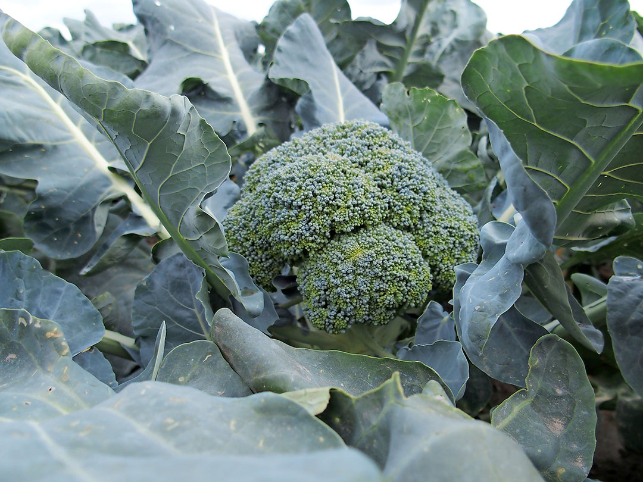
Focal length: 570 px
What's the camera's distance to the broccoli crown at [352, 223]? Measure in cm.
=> 36.6
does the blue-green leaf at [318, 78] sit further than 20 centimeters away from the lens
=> yes
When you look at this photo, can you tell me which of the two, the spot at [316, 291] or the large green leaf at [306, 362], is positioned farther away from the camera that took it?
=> spot at [316, 291]
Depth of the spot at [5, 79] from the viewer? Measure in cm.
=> 39.7
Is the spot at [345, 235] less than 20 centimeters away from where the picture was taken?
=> no
